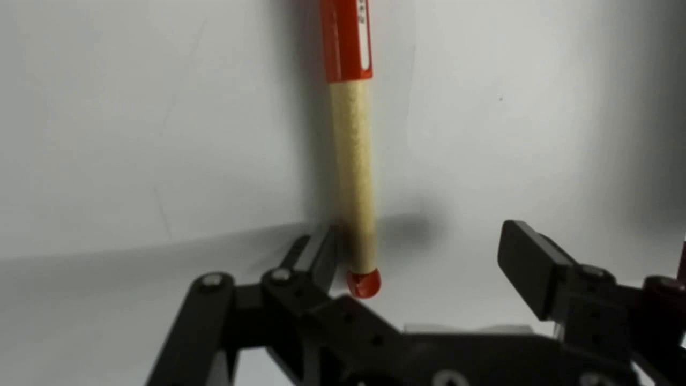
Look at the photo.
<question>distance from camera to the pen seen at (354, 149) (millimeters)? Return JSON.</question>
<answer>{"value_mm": 140}</answer>
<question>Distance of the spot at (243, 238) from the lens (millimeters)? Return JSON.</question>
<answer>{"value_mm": 146}</answer>
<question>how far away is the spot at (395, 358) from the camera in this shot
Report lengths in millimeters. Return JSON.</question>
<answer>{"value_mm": 79}</answer>
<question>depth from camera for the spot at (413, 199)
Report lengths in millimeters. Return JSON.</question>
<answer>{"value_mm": 165}</answer>
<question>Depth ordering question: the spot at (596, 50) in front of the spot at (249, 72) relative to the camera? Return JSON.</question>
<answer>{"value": false}</answer>
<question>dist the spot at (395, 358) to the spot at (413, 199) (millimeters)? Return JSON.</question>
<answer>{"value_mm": 93}</answer>
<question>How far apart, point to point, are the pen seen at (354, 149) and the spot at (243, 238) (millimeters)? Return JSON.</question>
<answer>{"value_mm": 53}</answer>
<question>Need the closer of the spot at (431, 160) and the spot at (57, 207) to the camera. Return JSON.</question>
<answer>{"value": "spot at (57, 207)"}</answer>
